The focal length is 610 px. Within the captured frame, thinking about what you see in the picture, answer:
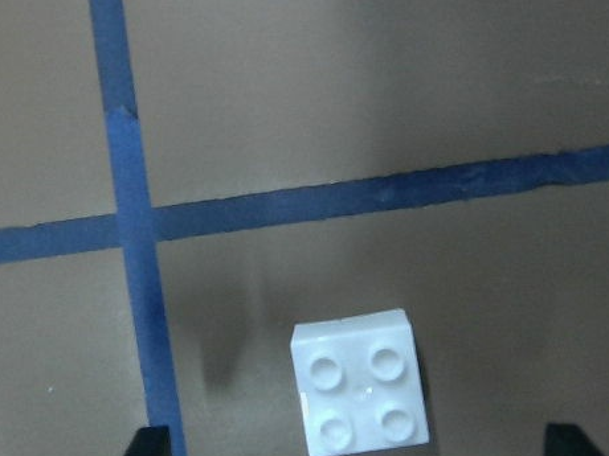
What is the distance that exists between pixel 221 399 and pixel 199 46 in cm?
10.8

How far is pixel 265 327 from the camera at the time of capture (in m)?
0.189

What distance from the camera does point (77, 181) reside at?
18.8 cm

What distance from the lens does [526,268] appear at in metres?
0.181

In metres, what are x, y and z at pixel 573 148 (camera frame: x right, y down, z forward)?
(0.078, -0.023, 0.177)

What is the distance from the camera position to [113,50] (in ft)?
0.602

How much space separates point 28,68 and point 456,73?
128 mm

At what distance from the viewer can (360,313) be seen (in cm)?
18.7

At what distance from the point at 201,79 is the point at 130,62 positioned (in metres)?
0.022

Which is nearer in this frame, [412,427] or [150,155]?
[412,427]

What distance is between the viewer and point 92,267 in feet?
0.625

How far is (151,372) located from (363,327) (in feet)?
0.227

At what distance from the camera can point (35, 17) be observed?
18.5 cm

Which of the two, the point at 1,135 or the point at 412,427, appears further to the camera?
the point at 1,135

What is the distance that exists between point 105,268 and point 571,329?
14.2 centimetres

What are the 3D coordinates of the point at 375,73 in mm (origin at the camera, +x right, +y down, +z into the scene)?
(21, -46, 179)

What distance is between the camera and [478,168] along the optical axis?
178 mm

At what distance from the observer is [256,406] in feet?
0.628

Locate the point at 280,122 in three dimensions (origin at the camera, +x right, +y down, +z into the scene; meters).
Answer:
(-0.007, -0.031, 0.182)

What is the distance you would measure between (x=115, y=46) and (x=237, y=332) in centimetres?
9.4
